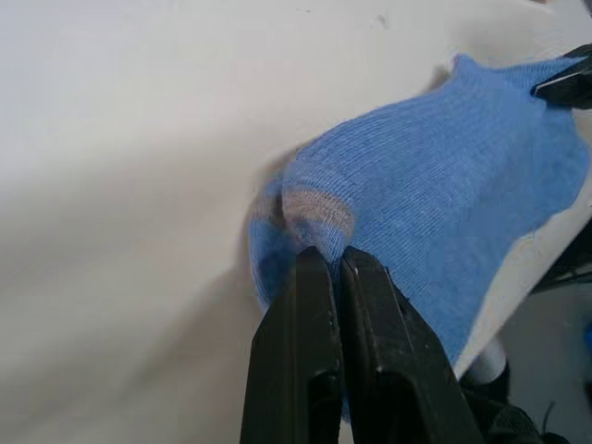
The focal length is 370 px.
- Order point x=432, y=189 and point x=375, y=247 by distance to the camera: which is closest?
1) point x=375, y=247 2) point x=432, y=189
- 1
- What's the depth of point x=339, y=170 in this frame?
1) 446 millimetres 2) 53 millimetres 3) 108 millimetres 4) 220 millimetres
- 3
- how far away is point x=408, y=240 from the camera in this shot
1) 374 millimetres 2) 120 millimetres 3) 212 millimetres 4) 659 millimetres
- 2
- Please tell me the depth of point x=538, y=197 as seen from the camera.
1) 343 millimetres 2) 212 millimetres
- 2
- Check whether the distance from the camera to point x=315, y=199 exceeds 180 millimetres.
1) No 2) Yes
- 1
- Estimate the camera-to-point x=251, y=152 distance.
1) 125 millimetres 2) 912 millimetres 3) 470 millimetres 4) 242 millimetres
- 1
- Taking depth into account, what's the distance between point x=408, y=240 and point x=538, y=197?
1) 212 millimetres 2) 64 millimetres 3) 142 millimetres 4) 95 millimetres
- 3
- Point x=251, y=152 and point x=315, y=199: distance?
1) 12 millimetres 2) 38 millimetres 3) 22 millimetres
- 2
